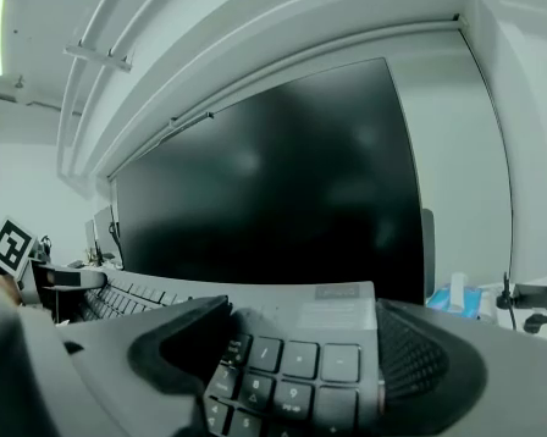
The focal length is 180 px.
Estimate depth: pixel x=209, y=127. Report lengths in cm. Format: JSON
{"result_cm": 21.9}
Is pixel x=242, y=175 more distant from the camera than 30 cm? Format: JSON
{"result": false}
Range to pixel x=285, y=213, in cm? Format: JSON
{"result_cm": 17.8}
What is the distance between pixel x=401, y=119 and pixel x=381, y=77, measured point to point, in cm? Format: JSON
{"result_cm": 4.6}
Say the depth of pixel x=360, y=216. Report lengths in cm. Format: JSON
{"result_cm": 14.6}
Find which of pixel x=401, y=119 and pixel x=314, y=42 lies farther from the camera. Format: JSON
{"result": "pixel x=314, y=42"}
Give an estimate of the distance between pixel x=209, y=127 and pixel x=285, y=213. Report lengths in cm. Format: JSON
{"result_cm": 15.1}
I'd like the distance from the camera to pixel x=381, y=77. Report lengths in cm. Format: JSON
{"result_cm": 12.4}
